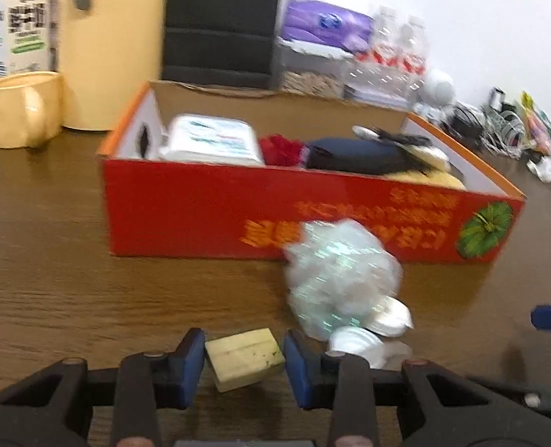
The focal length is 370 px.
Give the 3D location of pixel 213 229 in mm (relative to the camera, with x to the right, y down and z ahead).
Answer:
(-38, 4, 228)

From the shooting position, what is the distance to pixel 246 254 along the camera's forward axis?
0.245m

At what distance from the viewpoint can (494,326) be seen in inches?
9.13

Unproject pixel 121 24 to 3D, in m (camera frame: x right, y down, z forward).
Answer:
(-0.172, -0.234, 0.360)

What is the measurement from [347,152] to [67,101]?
341mm

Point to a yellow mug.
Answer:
(23,115)

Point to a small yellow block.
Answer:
(243, 357)

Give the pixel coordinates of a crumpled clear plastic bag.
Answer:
(341, 284)

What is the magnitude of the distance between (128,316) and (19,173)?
23.3cm

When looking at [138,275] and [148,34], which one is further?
[148,34]

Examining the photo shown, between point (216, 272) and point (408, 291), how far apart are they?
13.4 cm

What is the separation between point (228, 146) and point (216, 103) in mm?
194

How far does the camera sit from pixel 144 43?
39.6 cm

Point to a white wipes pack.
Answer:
(210,140)

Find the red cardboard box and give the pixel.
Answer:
[293,226]

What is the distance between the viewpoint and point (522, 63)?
713 millimetres

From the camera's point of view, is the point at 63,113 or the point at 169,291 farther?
the point at 63,113

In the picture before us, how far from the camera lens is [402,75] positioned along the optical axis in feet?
2.148

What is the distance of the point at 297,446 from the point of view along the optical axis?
5.9 cm

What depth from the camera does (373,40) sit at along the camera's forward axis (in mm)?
622

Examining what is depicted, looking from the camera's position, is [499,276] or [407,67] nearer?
[499,276]

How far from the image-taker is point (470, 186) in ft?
1.101
